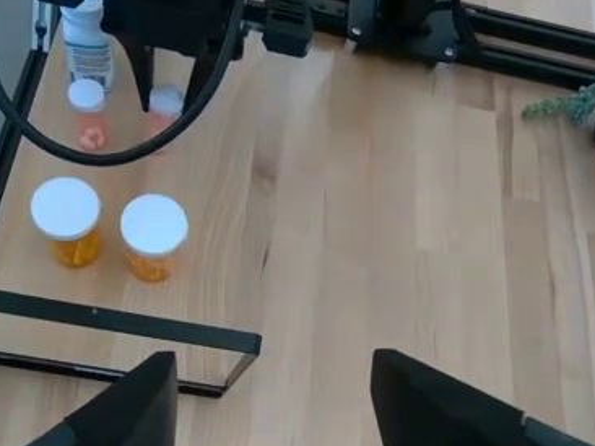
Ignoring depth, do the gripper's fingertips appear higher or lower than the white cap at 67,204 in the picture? Lower.
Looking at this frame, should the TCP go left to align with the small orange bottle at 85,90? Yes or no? Yes.
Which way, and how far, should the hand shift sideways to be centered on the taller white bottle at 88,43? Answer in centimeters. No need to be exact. Left 12 cm.
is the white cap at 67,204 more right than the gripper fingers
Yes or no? No.
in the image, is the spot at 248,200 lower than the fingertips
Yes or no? No.
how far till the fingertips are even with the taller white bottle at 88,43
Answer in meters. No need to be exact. 0.35 m.
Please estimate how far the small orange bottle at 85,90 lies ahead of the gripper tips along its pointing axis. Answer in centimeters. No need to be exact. 32 cm.
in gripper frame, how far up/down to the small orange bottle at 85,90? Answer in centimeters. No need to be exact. Up 5 cm.
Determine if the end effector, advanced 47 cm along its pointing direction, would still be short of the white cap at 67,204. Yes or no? No.
